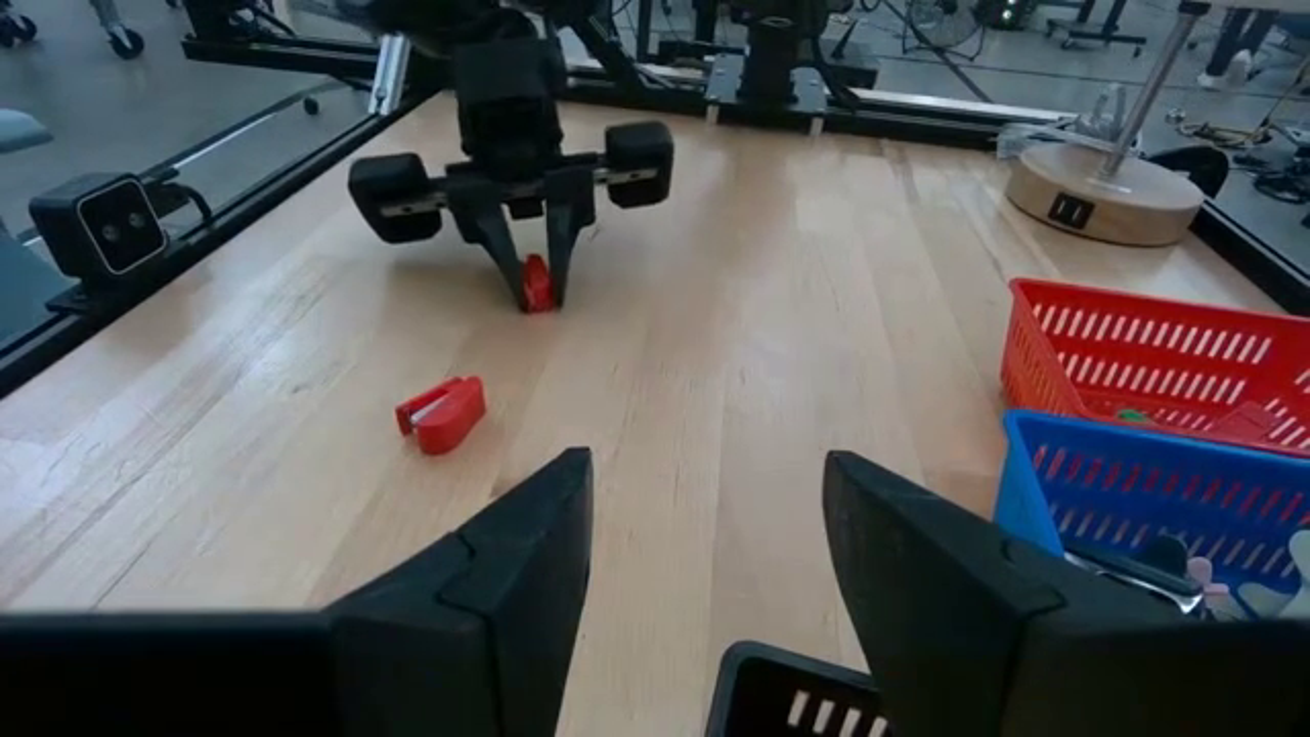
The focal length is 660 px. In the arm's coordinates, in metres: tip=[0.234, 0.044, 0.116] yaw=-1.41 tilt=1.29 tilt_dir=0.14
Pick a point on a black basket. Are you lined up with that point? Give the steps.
Black basket: pixel (789, 695)
Going straight down, the gripper lands: below the image
Offset right in the image ≈ 0.030 m
Offset up in the image ≈ 0.010 m
Image right, in the arm's axes = (cos(yaw), sin(yaw)) = (cos(-1.41), sin(-1.41)) = (0.160, -0.987)
Image up, in the arm's axes = (-sin(yaw), cos(yaw)) = (0.987, 0.160)
Move = offset right * image right + offset up * image up = 0.030 * (0.160, -0.987) + 0.010 * (0.987, 0.160) = (0.015, -0.028) m
Goal = tip + move = (0.234, 0.044) + (0.015, -0.028) = (0.249, 0.016) m
Length of the move = sqrt(0.015^2 + (-0.028)^2) = 0.032 m
Lined up (within 0.02 m)? 0.032 >= 0.02, so no
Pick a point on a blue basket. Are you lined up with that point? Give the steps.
Blue basket: pixel (1108, 484)
Going straight down, the gripper lands: below the image
Offset right in the image ≈ 0.175 m
Offset up in the image ≈ 0.102 m
Image right, in the arm's axes = (cos(yaw), sin(yaw)) = (cos(-1.41), sin(-1.41)) = (0.160, -0.987)
Image up, in the arm's axes = (-sin(yaw), cos(yaw)) = (0.987, 0.160)
Move = offset right * image right + offset up * image up = 0.175 * (0.160, -0.987) + 0.102 * (0.987, 0.160) = (0.129, -0.156) m
Goal = tip + move = (0.234, 0.044) + (0.129, -0.156) = (0.363, -0.112) m
Length of the move = sqrt(0.129^2 + (-0.156)^2) = 0.202 m
Lined up (within 0.02 m)? 0.202 >= 0.02, so no
